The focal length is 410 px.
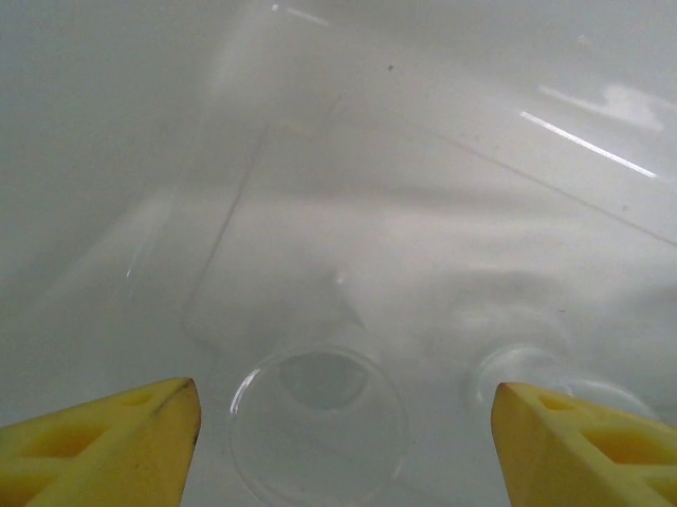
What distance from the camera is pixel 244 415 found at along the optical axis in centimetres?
17.2

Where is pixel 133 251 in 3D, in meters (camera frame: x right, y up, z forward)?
(-0.086, 0.000, 0.171)

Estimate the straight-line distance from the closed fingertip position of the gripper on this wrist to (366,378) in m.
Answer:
0.079

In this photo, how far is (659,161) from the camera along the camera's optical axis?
0.163 meters

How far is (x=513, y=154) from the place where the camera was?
16.4cm

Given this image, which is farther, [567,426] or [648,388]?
[648,388]

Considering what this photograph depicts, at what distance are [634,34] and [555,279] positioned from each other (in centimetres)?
10.3

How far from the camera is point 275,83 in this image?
0.543 feet

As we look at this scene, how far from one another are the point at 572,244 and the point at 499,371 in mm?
59

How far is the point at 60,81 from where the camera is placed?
0.556 ft

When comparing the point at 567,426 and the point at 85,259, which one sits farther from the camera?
the point at 85,259

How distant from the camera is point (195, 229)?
0.169 metres

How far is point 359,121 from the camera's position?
16.5 centimetres

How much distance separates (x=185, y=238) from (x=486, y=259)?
4.83 inches

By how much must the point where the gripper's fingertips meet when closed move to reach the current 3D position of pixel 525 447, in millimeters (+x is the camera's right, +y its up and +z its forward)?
(34, -3, -16)

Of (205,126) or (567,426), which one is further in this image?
(205,126)

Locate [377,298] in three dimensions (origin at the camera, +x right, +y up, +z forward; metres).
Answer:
(0.016, -0.018, 0.168)

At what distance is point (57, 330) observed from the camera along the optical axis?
174mm

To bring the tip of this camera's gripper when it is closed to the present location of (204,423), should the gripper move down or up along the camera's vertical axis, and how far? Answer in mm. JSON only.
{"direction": "down", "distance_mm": 38}

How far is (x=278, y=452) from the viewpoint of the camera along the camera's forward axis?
17.3cm

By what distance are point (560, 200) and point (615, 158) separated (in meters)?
0.027

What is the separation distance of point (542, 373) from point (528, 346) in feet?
0.040

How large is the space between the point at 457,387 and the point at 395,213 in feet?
0.248

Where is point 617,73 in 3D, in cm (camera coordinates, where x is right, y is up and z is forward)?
(11.2, 7.2, 16.3)

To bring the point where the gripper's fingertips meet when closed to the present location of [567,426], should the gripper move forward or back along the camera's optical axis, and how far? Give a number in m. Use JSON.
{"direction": "back", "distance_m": 0.025}
